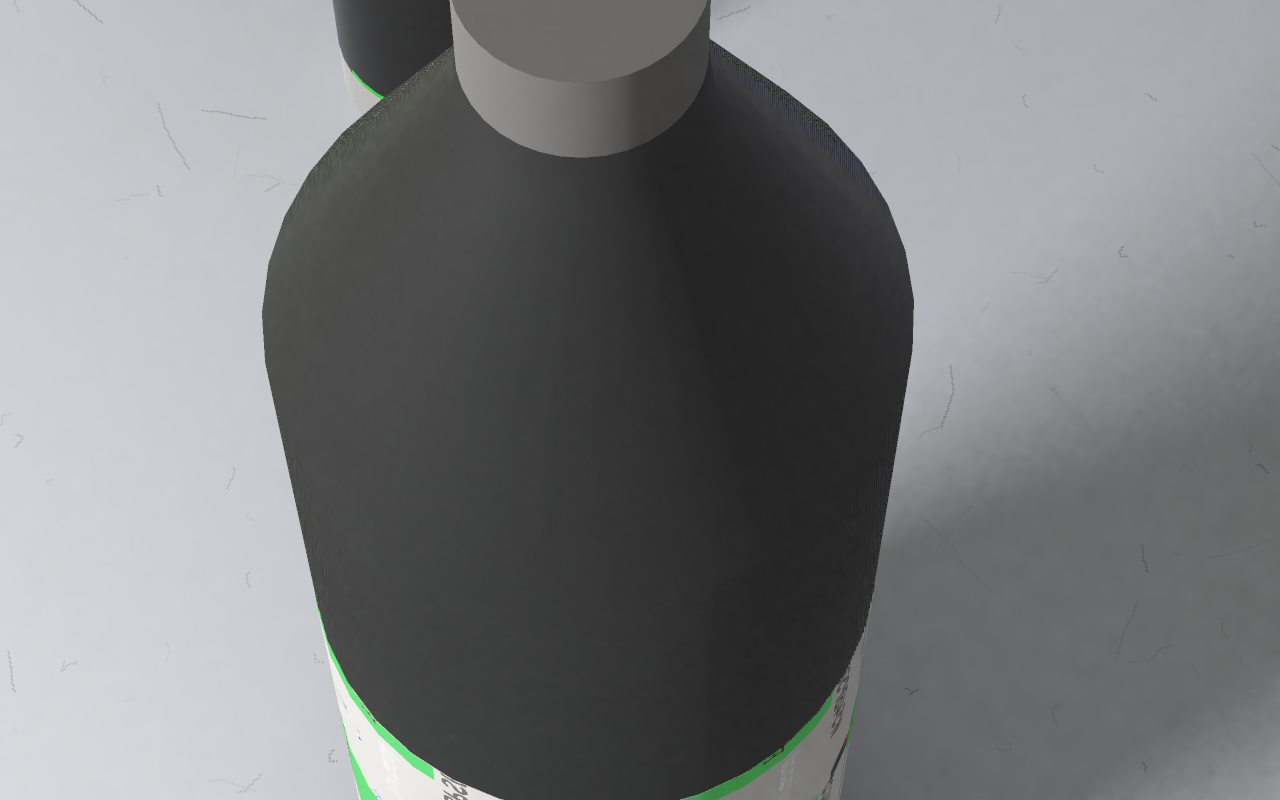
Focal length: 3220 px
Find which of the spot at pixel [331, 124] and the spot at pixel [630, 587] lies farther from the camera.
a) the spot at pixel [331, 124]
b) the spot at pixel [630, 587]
a
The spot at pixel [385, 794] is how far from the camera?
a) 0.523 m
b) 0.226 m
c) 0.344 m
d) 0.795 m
a
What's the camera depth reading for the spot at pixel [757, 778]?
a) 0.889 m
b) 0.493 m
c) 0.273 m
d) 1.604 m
b
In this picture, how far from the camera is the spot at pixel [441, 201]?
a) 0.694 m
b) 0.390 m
b
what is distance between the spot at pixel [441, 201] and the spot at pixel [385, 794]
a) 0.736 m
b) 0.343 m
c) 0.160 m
c
